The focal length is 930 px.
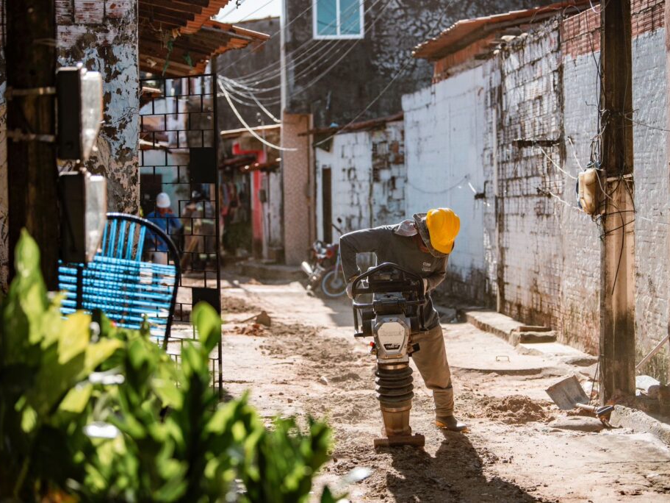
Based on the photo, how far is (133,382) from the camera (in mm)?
2487

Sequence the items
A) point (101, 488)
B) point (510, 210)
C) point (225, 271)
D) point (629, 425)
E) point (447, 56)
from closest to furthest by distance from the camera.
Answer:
point (101, 488), point (629, 425), point (510, 210), point (447, 56), point (225, 271)

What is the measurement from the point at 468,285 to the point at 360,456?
9.00m

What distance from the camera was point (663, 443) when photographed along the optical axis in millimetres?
6665

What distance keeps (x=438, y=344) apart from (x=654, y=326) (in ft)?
8.61

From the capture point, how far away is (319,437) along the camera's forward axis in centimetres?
248

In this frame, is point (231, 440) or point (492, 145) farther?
point (492, 145)

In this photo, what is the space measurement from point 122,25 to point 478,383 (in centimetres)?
475

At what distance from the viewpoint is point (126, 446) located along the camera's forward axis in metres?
2.36

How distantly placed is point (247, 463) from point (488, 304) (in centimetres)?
1184

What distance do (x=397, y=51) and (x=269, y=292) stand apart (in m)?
8.39

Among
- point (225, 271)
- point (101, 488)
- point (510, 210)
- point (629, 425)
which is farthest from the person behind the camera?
point (225, 271)

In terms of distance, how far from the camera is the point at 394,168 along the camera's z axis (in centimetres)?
1955

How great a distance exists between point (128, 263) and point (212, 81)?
2.79 meters

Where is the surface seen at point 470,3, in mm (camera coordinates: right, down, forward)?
(3336, -6102, 22881)

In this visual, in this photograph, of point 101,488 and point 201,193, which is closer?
point 101,488

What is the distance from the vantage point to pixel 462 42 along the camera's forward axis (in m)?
16.2

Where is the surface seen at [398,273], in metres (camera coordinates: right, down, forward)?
(0.44, 0.16, 6.48)

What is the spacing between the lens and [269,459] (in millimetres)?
2380

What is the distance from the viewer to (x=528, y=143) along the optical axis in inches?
439

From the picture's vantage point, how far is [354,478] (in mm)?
2529

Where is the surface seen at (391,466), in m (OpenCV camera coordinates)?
(0.37, 1.41, 6.11)
